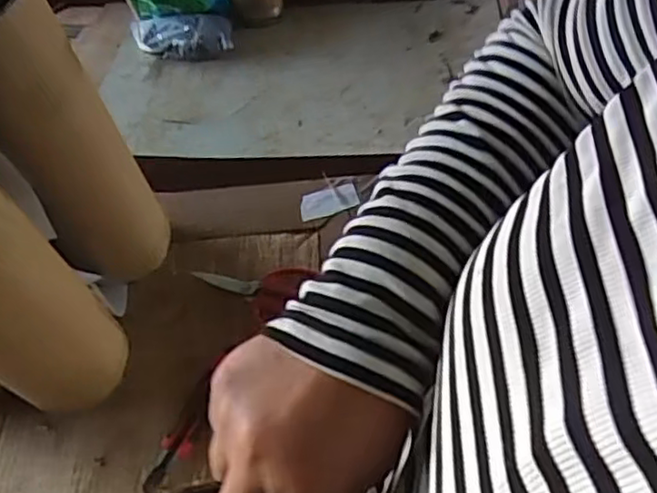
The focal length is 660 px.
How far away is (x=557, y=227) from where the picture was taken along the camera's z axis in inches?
8.99

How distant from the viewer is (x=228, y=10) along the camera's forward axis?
1.492 metres

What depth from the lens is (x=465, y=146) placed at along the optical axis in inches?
13.08

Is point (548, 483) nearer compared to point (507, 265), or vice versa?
point (548, 483)

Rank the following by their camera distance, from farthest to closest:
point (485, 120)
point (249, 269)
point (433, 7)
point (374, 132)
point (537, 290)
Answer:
1. point (433, 7)
2. point (374, 132)
3. point (249, 269)
4. point (485, 120)
5. point (537, 290)

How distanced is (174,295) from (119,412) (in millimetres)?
154

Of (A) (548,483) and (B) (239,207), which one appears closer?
(A) (548,483)

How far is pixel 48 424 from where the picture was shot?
77.8cm

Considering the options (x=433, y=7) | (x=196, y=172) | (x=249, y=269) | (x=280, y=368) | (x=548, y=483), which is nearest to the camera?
(x=548, y=483)

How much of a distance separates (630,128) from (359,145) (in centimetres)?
106.2

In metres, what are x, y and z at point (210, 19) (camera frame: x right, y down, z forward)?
(-0.265, -0.513, 1.488)

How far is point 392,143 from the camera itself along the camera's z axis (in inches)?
49.55

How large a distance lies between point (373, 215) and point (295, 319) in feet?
0.202

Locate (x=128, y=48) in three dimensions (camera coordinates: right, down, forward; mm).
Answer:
(-461, -460, 1537)

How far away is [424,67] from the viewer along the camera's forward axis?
1435mm

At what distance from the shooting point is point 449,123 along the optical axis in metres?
0.347

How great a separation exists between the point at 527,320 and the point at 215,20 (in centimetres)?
141.3

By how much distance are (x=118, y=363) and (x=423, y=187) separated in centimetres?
55.3

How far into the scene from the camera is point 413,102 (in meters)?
1.357

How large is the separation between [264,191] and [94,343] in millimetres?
338

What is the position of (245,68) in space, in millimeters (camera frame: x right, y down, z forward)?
(-190, -413, 1526)

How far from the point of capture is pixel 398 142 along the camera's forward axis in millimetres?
1270

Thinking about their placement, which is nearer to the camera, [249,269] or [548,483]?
[548,483]
